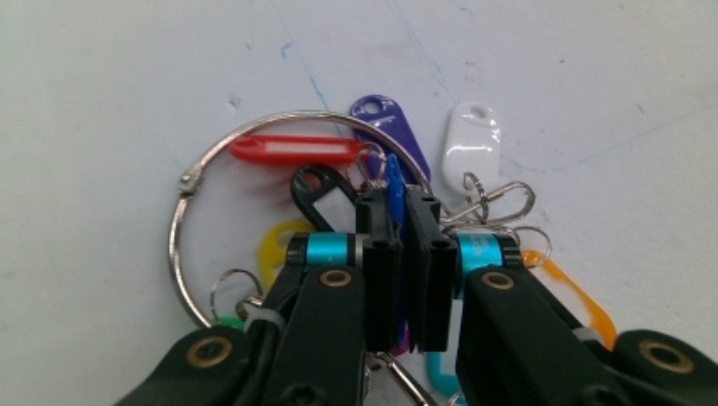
Prompt: Hey, which is nearer the camera, point <508, 126> or point <19, 269>?
Response: That's point <19, 269>.

Prompt: please estimate depth for point <149, 239>
Response: Point <149, 239> sits about 4.6 in away.

Prompt: distance from point <508, 126> to point <478, 367>?
Response: 4.6 in

Prompt: Roughly how much farther back than point <478, 367> is point <161, 76>?
Response: Point <161, 76> is 2.8 in farther back.

Prompt: Distance of point <620, 203> from the lens?
Response: The camera is 6.0 in from point <620, 203>.

Prompt: Estimate depth: point <115, 60>.
Response: The camera is 5.6 in from point <115, 60>.

Prompt: How far is it from point <149, 239> over to point <115, 60>?
Response: The distance is about 3.0 in.

